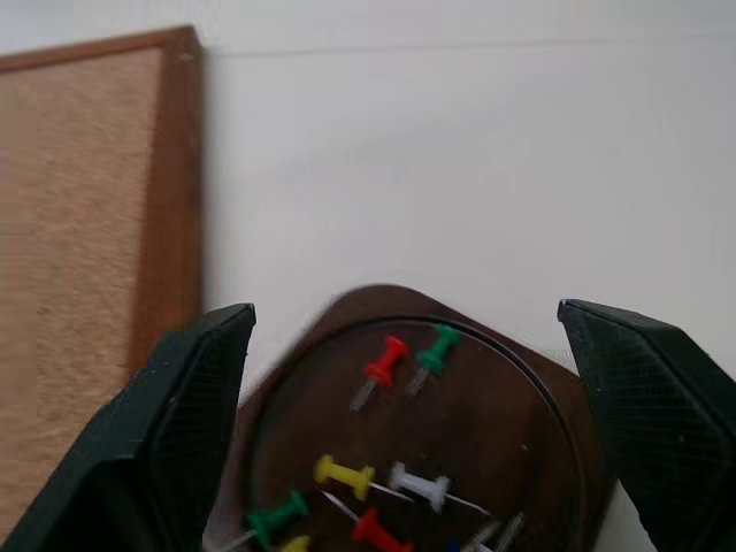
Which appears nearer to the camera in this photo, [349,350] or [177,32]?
[349,350]

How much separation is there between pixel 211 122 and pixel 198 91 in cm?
2.3

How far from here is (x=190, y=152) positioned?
194mm

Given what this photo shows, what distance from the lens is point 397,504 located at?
116mm

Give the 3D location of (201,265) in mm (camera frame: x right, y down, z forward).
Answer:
(-60, -4, 169)

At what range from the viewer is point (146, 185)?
183mm

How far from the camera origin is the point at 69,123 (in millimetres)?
221

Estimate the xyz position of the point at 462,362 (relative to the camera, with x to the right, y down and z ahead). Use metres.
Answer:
(0.030, 0.026, 0.134)

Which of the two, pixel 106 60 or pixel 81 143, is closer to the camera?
pixel 81 143

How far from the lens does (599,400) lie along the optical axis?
88 millimetres

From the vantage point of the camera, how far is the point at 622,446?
8.0 centimetres

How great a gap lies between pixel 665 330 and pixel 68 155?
0.236 metres

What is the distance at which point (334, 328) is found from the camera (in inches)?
5.55

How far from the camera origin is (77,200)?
187 millimetres

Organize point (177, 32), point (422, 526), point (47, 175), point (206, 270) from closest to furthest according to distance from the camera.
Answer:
point (422, 526) < point (206, 270) < point (47, 175) < point (177, 32)

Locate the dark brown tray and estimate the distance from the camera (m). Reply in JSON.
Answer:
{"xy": [518, 426], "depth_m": 0.122}

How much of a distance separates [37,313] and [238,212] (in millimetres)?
79

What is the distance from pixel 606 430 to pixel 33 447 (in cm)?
14.6
